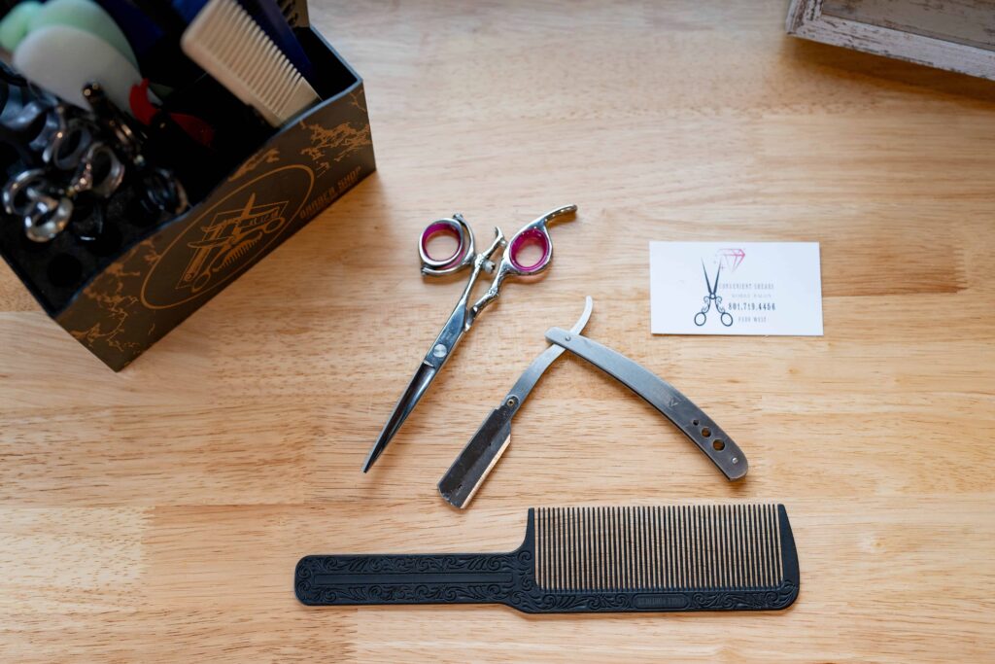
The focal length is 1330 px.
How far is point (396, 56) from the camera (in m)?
0.744
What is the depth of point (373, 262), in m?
0.707
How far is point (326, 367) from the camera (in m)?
0.688
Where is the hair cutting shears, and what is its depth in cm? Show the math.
Location: (463, 304)
Edge pixels: (363, 470), (566, 205)
Size in the image = √((566 - 363)² + (470 - 205)²) = 334 px
Actual size ≈ 17.3 cm
Distance from the camera = focal length × actual size / size in the image = 1330 × 17.3 / 334 = 68.9 cm
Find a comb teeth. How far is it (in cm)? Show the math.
Location: (659, 547)
Edge pixels: (535, 549), (780, 547)
Size in the image = √((780 - 535)² + (549 - 547)²) = 245 px
Actual size ≈ 12.0 cm
Distance from the camera = focal length × actual size / size in the image = 1330 × 12.0 / 245 = 65.1 cm
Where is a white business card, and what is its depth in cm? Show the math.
Location: (736, 288)
Edge pixels: (650, 286), (821, 290)
Size in the image = √((821 - 650)² + (290 - 286)²) = 171 px
Actual size ≈ 9.0 cm
Distance from the camera = focal length × actual size / size in the image = 1330 × 9.0 / 171 = 70.0 cm
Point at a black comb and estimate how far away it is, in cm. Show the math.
Location: (584, 564)
Edge pixels: (293, 583), (795, 551)
Size in the image = √((795 - 293)² + (583 - 551)²) = 503 px
Actual size ≈ 24.6 cm
Distance from the camera = focal length × actual size / size in the image = 1330 × 24.6 / 503 = 65.0 cm
